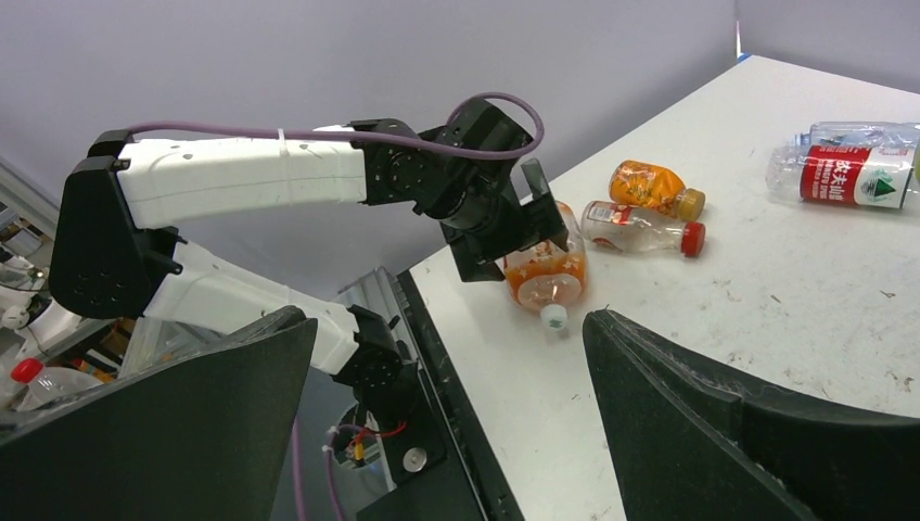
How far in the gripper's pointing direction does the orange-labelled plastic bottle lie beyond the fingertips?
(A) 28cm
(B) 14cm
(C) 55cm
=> (A)
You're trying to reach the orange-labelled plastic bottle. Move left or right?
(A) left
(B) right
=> (B)
